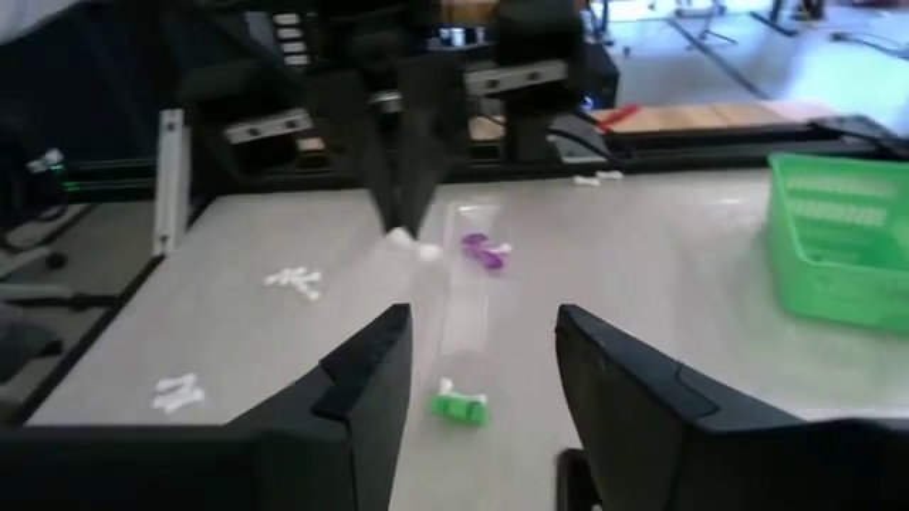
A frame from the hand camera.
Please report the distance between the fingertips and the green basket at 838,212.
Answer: 426mm
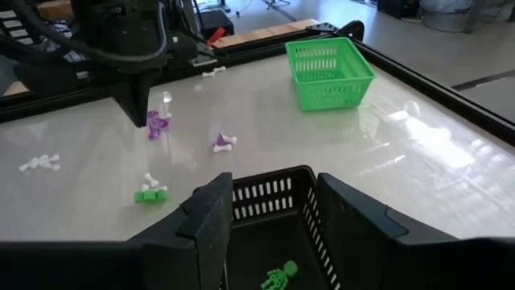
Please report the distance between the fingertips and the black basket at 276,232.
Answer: 162mm
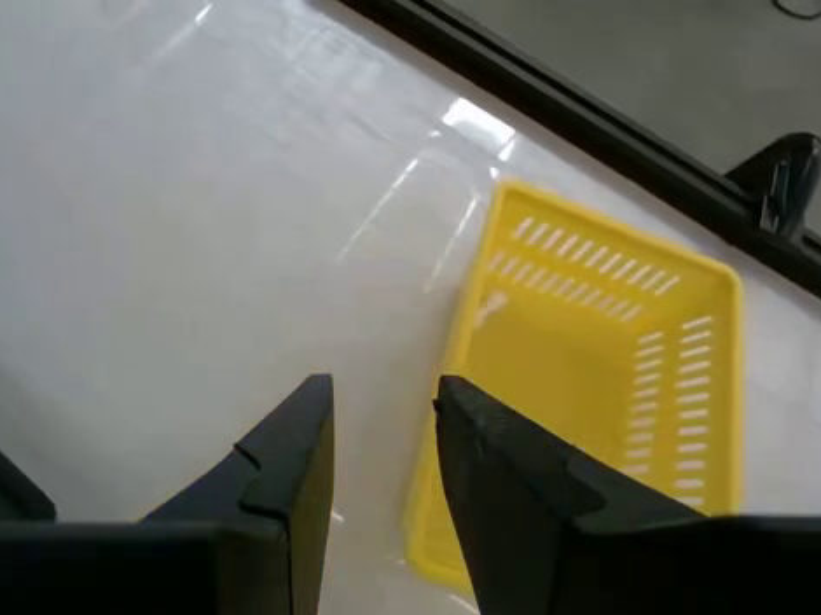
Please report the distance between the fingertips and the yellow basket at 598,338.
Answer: 198mm
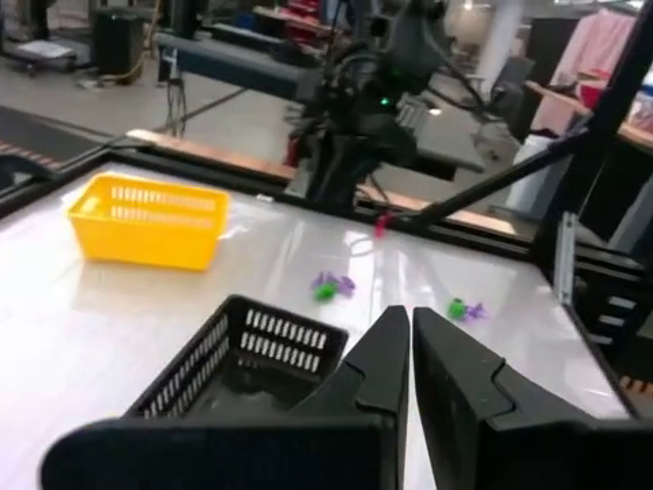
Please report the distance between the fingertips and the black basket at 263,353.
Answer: 320mm
